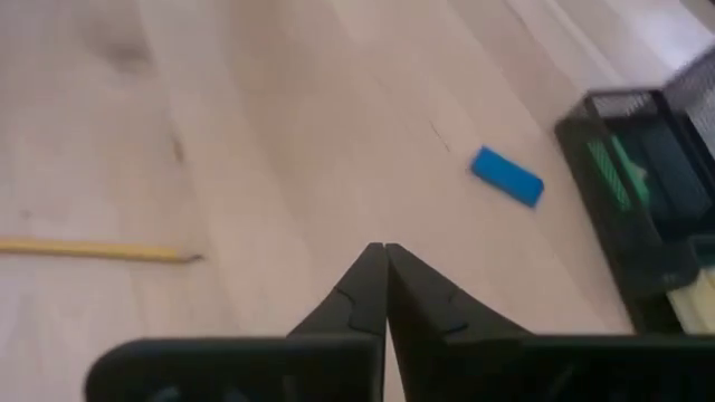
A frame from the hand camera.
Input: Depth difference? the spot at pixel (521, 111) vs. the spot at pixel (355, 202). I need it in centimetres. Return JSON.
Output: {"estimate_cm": 3.4}
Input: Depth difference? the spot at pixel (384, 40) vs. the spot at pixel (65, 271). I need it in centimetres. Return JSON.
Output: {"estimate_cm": 7.4}
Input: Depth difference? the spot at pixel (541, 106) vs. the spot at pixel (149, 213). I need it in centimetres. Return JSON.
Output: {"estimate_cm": 4.9}
